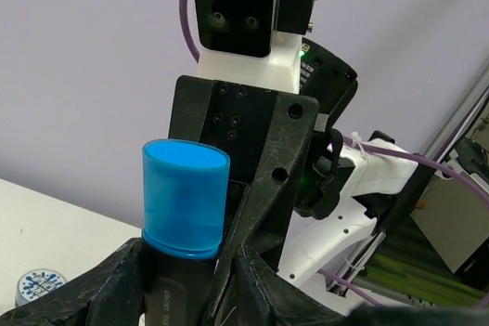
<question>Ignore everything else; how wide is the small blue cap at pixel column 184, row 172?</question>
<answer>Around 2.6 centimetres.</answer>
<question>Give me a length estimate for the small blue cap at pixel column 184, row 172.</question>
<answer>Around 3.8 centimetres.</answer>
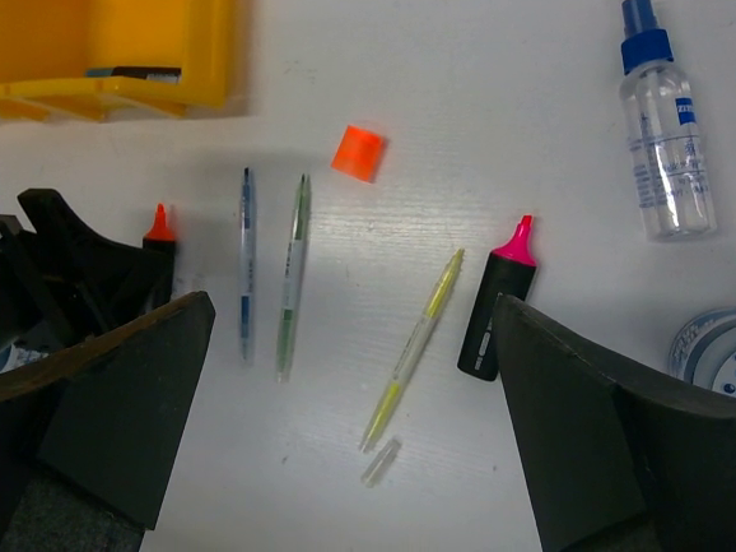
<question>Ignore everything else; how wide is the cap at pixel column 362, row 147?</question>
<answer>Around 2.8 centimetres.</answer>
